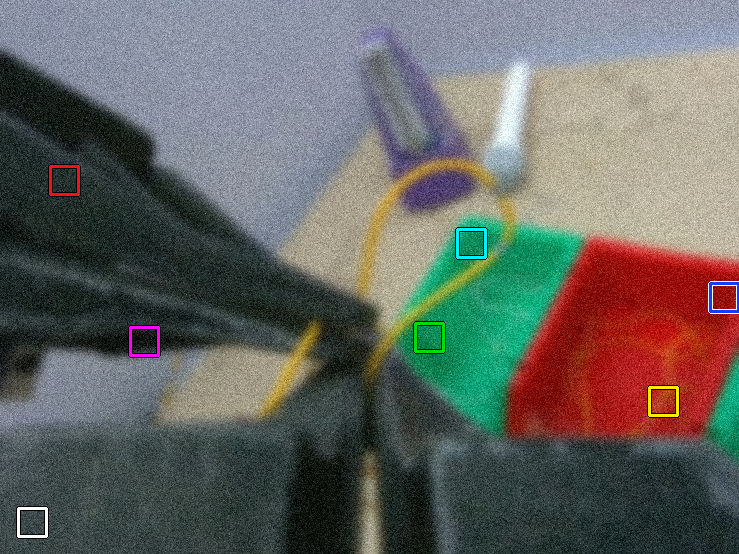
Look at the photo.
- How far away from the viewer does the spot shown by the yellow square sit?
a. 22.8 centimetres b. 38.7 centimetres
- b. 38.7 centimetres
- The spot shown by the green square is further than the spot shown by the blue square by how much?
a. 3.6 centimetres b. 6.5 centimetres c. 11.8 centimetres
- c. 11.8 centimetres
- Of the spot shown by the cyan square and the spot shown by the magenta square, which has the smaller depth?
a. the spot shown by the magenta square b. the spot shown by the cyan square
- a. the spot shown by the magenta square
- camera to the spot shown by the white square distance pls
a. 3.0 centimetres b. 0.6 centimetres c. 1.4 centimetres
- a. 3.0 centimetres
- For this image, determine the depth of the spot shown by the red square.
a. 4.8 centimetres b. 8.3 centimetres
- b. 8.3 centimetres
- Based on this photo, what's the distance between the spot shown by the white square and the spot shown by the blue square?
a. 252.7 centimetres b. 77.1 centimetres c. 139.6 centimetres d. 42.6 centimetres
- d. 42.6 centimetres
